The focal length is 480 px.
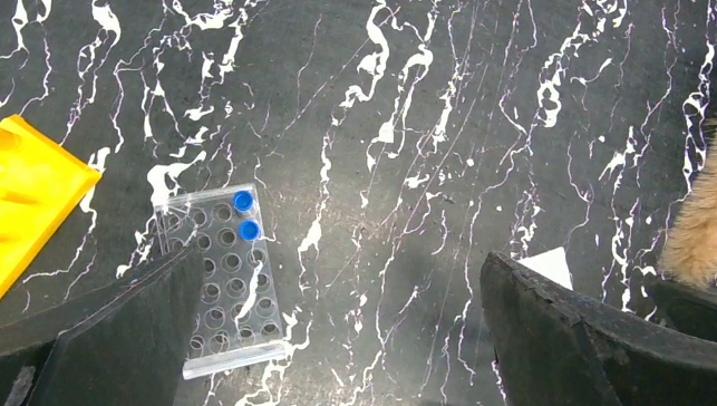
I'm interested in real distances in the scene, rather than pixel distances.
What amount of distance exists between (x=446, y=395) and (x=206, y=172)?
0.907ft

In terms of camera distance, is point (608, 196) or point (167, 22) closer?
point (167, 22)

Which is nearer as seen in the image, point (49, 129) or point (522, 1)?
point (49, 129)

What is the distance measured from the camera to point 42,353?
2.85 inches

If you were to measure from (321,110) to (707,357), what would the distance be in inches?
14.18

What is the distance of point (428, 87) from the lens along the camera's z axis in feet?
1.402

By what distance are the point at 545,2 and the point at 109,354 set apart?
0.480 metres

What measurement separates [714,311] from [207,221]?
308 mm

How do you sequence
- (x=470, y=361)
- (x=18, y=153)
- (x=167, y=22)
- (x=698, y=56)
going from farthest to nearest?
(x=698, y=56) > (x=470, y=361) > (x=167, y=22) > (x=18, y=153)

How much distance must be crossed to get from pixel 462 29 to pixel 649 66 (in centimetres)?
19.6

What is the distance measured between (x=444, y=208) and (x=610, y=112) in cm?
19.3

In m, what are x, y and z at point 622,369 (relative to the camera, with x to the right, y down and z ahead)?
(0.041, 0.026, 0.076)

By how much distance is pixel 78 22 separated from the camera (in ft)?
1.219

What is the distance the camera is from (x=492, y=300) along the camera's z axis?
0.458 feet

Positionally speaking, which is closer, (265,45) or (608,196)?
(265,45)

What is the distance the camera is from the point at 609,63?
465 mm

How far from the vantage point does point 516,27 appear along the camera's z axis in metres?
0.448

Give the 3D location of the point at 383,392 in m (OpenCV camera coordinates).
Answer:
(0.020, 0.159, 0.405)

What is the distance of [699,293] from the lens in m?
0.230

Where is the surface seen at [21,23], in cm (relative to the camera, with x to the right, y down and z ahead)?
(-26.2, -13.9, 36.3)

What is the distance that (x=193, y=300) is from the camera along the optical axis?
0.468 ft

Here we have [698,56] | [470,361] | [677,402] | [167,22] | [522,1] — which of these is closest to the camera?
[677,402]

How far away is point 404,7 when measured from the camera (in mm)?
427
